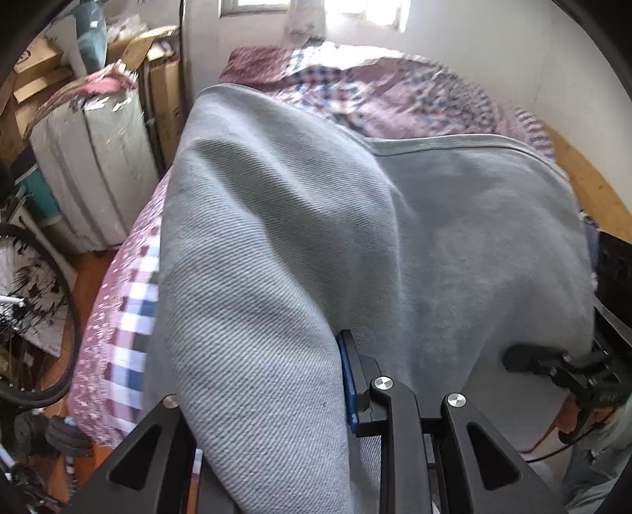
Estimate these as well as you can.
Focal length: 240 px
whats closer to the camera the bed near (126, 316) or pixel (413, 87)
The bed near (126, 316).
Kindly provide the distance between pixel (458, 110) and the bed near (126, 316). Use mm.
1247 millimeters.
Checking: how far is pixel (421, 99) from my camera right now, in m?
0.660 meters.
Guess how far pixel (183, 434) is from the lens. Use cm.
5.6 centimeters.
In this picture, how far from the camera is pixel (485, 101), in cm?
74.6 centimeters.
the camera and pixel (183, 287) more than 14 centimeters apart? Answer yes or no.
No.
